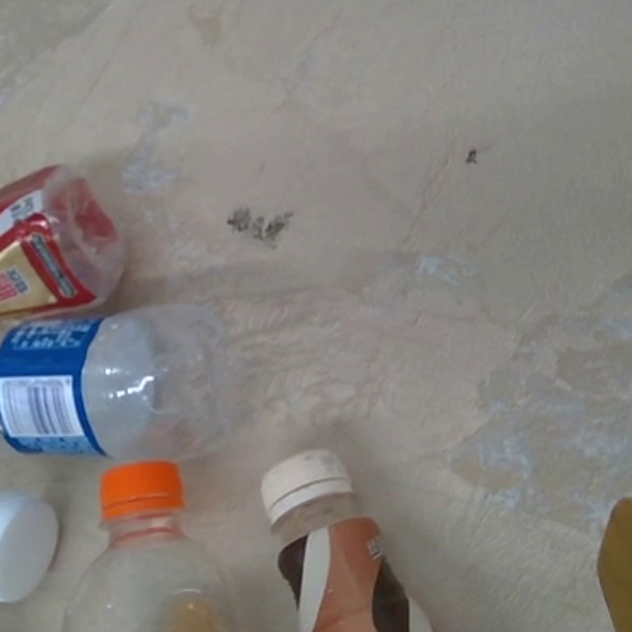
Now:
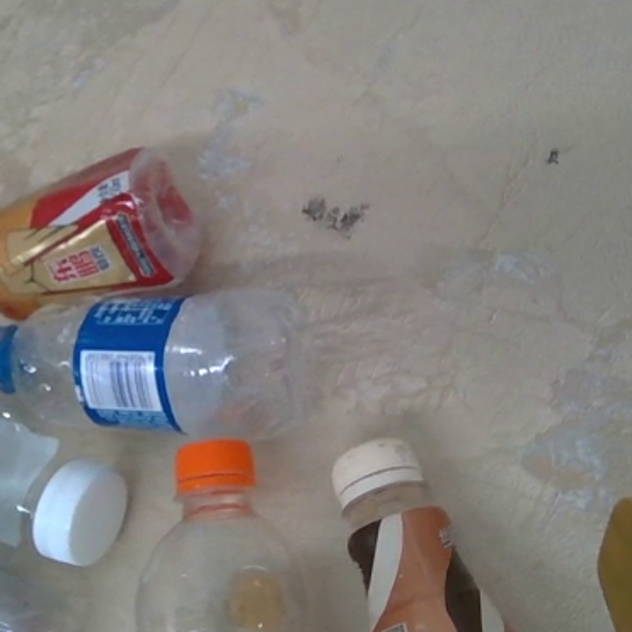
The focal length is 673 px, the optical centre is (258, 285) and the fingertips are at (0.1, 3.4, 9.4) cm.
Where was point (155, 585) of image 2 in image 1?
[80, 617]
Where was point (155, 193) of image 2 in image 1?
[73, 211]
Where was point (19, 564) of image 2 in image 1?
out of view
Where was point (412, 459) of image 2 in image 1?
[340, 470]
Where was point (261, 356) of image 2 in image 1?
[180, 374]
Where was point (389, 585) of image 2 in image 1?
[318, 601]
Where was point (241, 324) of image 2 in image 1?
[160, 342]
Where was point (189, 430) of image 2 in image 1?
[114, 453]
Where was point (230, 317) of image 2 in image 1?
[151, 335]
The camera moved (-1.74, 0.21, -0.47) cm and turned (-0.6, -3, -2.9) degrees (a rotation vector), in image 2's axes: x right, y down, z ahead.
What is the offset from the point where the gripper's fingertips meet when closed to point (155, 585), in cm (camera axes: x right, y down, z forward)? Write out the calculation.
Same point in image 1: (80, 617)
Lens distortion: small
With the camera's turn undone = (80, 617) rotated by (0.6, 3, 2.9) degrees = (102, 596)
Disparity in x = 102 - 155 = -53 px
Pixels from centre = 102 - 258 = -156 px
Depth = (focal length * move right - pixels from centre * move ahead) / disparity = (673 * (-1.74) - (-156) * (-0.47)) / (-53) = (-1171.02 - 73.32) / (-53) = -1244.34 / (-53) = 23.5 cm
Right of the camera = (x - centre x) * depth / focal length = (155 - 258) * 23.5 / 673 = -3.6 cm
Down from the camera = (y - centre y) * depth / focal length = (585 - 285) * 23.5 / 673 = 10.5 cm
From the fingertips = (right, down, depth) - fingertips = (-3.6, 10.5, 23.5) - (0.1, 3.4, 9.4) = (-3.7, 7.1, 14.1) cm
Would closing now pinch that exact spot? no
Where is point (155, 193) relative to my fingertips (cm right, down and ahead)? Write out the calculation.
Same point in image 1: (73, 211)
Lens distortion: small
With the camera's turn undone = (73, 211) rotated by (0.6, 3, 2.9) degrees = (114, 197)
Disparity in x = 114 - 155 = -41 px
Pixels from centre = 114 - 258 = -144 px
Depth = (focal length * move right - pixels from centre * move ahead) / disparity = (673 * (-1.74) - (-144) * (-0.47)) / (-41) = (-1171.02 - 67.68) / (-41) = -1238.7 / (-41) = 30.2 cm
Right of the camera = (x - centre x) * depth / focal length = (155 - 258) * 30.2 / 673 = -4.6 cm
Down from the camera = (y - centre y) * depth / focal length = (193 - 285) * 30.2 / 673 = -4.1 cm
From the fingertips = (right, down, depth) - fingertips = (-4.6, -4.1, 30.2) - (0.1, 3.4, 9.4) = (-4.7, -7.5, 20.8) cm
Would closing now pinch that exact spot? no
